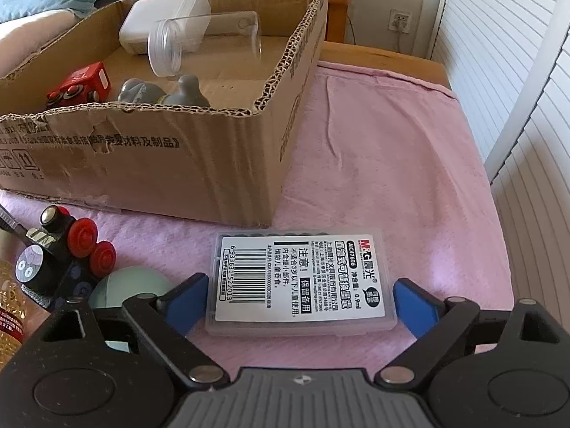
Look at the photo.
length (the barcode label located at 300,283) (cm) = 7.8
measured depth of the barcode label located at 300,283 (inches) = 5.8
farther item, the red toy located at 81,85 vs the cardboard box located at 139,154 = red toy
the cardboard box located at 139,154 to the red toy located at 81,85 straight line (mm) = 139
